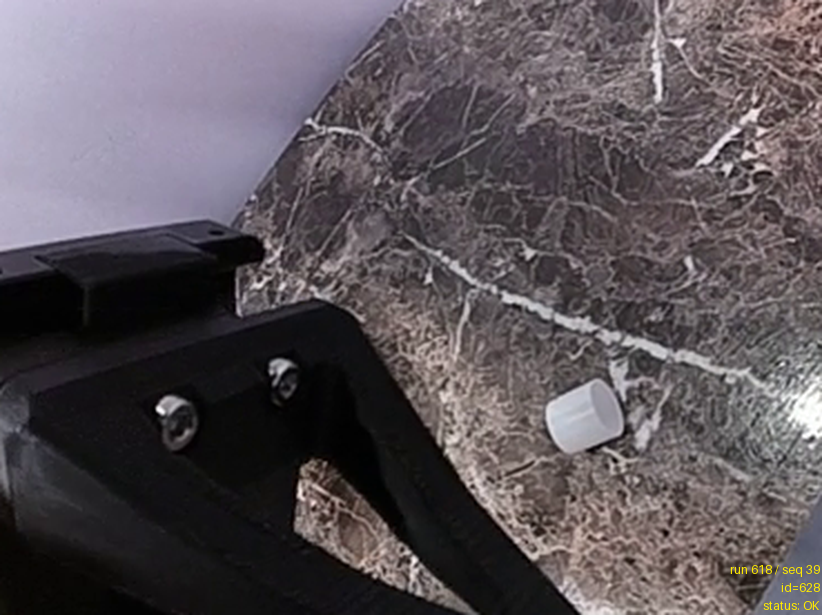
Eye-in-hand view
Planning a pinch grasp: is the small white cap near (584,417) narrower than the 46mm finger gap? Yes.
